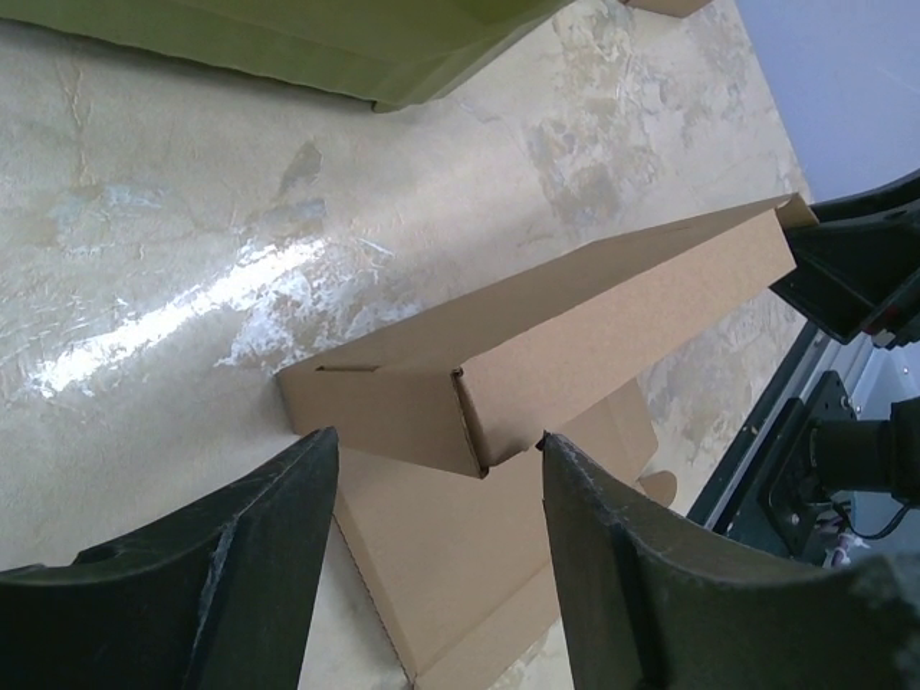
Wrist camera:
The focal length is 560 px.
Prompt: I want to know the distance between the gripper fingertips and the cardboard located at (x=454, y=388). Give it in inches. Leave out the unit.
Response: 0.6

